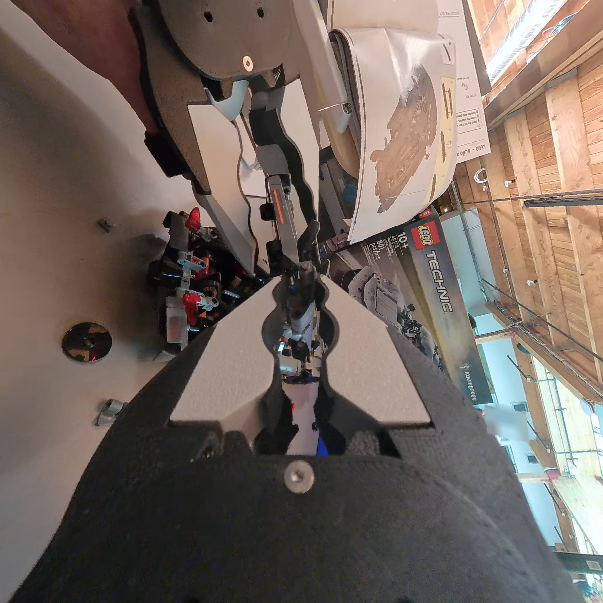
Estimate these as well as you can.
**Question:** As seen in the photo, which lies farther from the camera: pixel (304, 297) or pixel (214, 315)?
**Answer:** pixel (214, 315)

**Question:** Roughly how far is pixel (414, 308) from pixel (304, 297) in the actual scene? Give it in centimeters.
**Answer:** 41.5

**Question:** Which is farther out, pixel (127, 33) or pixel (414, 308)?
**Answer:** pixel (414, 308)

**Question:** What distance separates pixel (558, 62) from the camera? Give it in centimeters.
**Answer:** 247.4

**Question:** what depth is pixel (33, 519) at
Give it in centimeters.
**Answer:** 11.5

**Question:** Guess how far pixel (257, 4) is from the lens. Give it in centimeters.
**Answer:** 12.6

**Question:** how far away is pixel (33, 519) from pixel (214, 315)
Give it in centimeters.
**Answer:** 12.7

